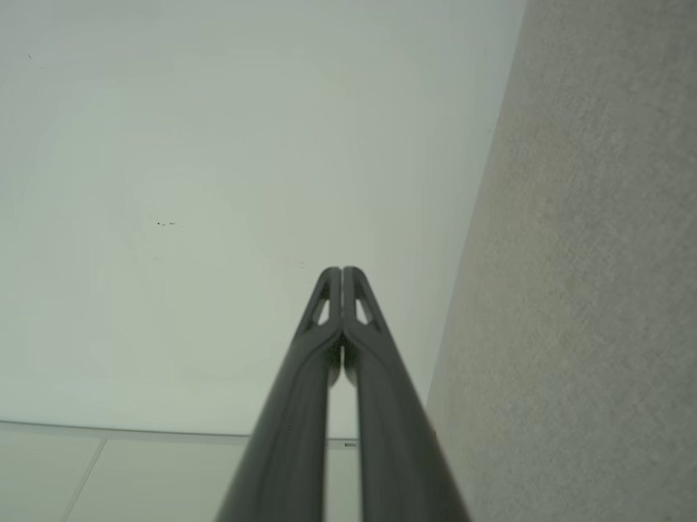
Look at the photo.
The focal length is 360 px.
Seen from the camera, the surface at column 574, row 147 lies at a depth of 21cm.
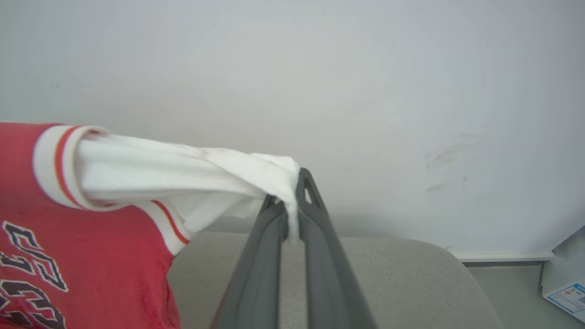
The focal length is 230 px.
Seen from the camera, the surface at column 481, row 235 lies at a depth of 59cm.
